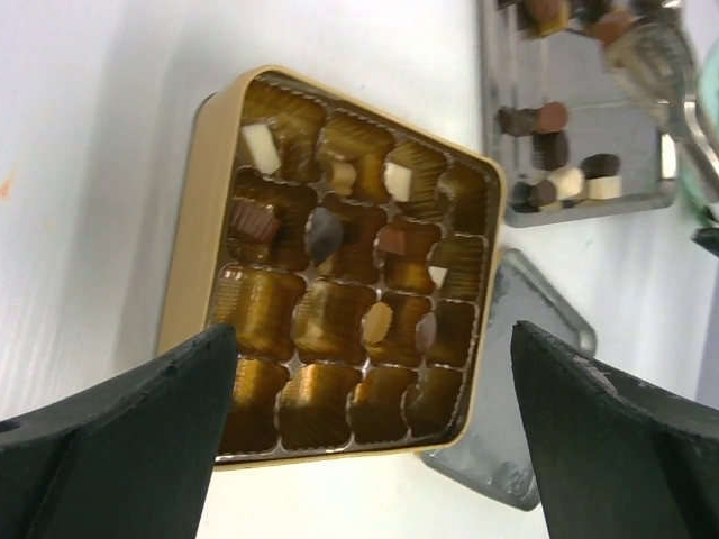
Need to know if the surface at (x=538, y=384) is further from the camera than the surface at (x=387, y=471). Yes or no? no
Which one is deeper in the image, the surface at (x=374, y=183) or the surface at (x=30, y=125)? the surface at (x=374, y=183)
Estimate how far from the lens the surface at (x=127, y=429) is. 0.08 meters
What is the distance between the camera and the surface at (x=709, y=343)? 0.69 meters
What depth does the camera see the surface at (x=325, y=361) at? 0.25 meters
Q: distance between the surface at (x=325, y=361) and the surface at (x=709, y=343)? 0.70 meters
